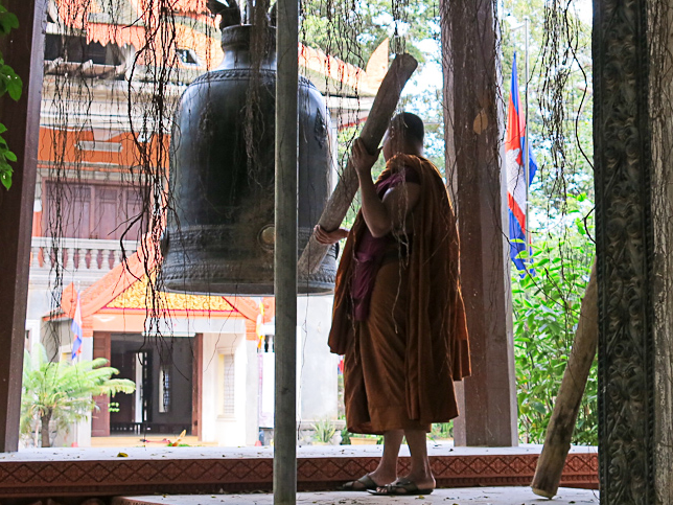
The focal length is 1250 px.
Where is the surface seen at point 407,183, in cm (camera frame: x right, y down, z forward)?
(30, -29, 525)

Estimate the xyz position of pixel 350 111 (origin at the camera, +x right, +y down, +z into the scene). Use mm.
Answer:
(82, -818, 7229)

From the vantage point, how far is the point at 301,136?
612 centimetres

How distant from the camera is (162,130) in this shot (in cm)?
418

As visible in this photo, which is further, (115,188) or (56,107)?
(115,188)

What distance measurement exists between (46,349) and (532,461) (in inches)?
543

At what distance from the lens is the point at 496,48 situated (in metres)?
4.66

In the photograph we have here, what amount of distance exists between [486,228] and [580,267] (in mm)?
3347

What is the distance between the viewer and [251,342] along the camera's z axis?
2130 cm

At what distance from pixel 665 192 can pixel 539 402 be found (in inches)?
298

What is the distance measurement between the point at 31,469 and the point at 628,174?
3.60 m

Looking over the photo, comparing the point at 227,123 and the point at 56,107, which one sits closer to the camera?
the point at 56,107

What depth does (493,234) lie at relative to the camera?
700 cm

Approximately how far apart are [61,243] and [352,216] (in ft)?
17.2

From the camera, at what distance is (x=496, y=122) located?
15.4ft

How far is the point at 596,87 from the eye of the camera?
3.54m

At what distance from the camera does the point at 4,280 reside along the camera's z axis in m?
6.70

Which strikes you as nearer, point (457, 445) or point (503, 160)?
point (503, 160)

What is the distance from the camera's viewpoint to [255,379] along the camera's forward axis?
21.0m

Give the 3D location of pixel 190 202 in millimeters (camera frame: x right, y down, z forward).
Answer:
(-707, -244, 6100)

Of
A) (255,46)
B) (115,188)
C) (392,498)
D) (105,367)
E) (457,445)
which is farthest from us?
(105,367)

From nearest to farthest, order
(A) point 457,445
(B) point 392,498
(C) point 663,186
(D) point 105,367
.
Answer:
(C) point 663,186 < (B) point 392,498 < (A) point 457,445 < (D) point 105,367

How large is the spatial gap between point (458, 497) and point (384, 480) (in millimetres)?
405
